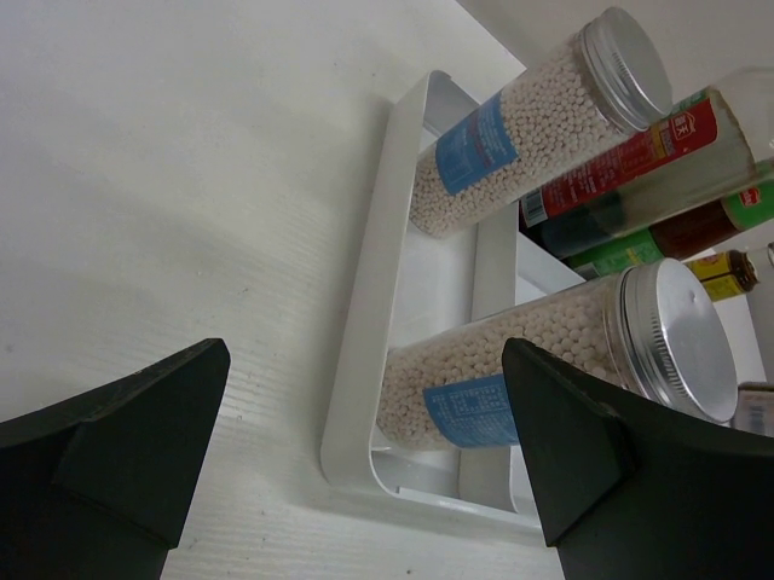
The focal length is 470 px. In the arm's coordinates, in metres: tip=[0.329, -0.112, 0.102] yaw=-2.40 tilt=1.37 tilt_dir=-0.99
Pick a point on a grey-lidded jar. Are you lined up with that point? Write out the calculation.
Grey-lidded jar: pixel (600, 90)
Going straight down, the gripper lands at: (247, 398)
Offset right in the image ≈ 0.089 m
Offset up in the image ≈ 0.126 m
Image right, in the arm's axes = (cos(yaw), sin(yaw)) = (cos(-2.40), sin(-2.40)) = (-0.737, -0.675)
Image up, in the arm's axes = (-sin(yaw), cos(yaw)) = (0.675, -0.737)
Move = offset right × image right + offset up × image up = 0.089 × (-0.737, -0.675) + 0.126 × (0.675, -0.737) = (0.019, -0.153) m
Goal = tip + move = (0.329, -0.112) + (0.019, -0.153) = (0.348, -0.265) m
Length of the move = √(0.019² + (-0.153)²) = 0.154 m
Lined up (within 0.02 m)? 0.154 ≥ 0.02, so no
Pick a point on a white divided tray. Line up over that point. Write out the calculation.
White divided tray: pixel (420, 284)
Going straight down, the gripper lands at: (247, 398)
Offset right in the image ≈ 0.104 m
Offset up in the image ≈ 0.087 m
Image right, in the arm's axes = (cos(yaw), sin(yaw)) = (cos(-2.40), sin(-2.40)) = (-0.737, -0.675)
Image up, in the arm's axes = (-sin(yaw), cos(yaw)) = (0.675, -0.737)
Move = offset right × image right + offset up × image up = 0.104 × (-0.737, -0.675) + 0.087 × (0.675, -0.737) = (-0.018, -0.134) m
Goal = tip + move = (0.329, -0.112) + (-0.018, -0.134) = (0.311, -0.246) m
Length of the move = √((-0.018)² + (-0.134)²) = 0.135 m
Lined up to begin with (within 0.02 m)? 0.135 ≥ 0.02, so no
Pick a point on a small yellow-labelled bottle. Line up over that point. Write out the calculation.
Small yellow-labelled bottle: pixel (729, 274)
Going straight down, the gripper lands at: (247, 398)
Offset right in the image ≈ 0.343 m
Offset up in the image ≈ 0.125 m
Image right, in the arm's axes = (cos(yaw), sin(yaw)) = (cos(-2.40), sin(-2.40)) = (-0.737, -0.675)
Image up, in the arm's axes = (-sin(yaw), cos(yaw)) = (0.675, -0.737)
Move = offset right × image right + offset up × image up = 0.343 × (-0.737, -0.675) + 0.125 × (0.675, -0.737) = (-0.168, -0.324) m
Goal = tip + move = (0.329, -0.112) + (-0.168, -0.324) = (0.161, -0.436) m
Length of the move = √((-0.168)² + (-0.324)²) = 0.365 m
Lined up to begin with (within 0.02 m)? 0.365 ≥ 0.02, so no
